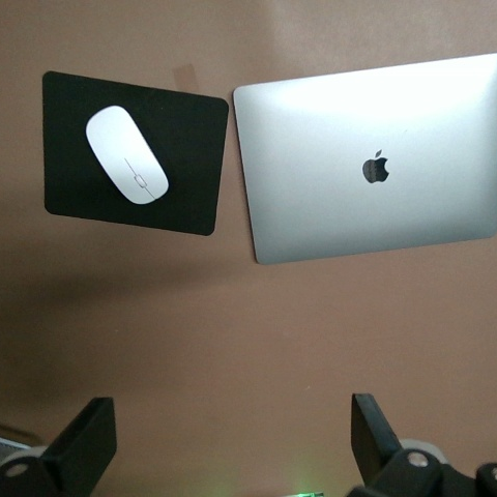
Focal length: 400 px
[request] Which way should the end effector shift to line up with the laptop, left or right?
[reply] I'd say right.
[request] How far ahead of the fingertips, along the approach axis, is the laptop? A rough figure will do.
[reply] Approximately 31 cm.
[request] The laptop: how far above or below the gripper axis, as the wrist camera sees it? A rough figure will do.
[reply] Approximately 14 cm up.
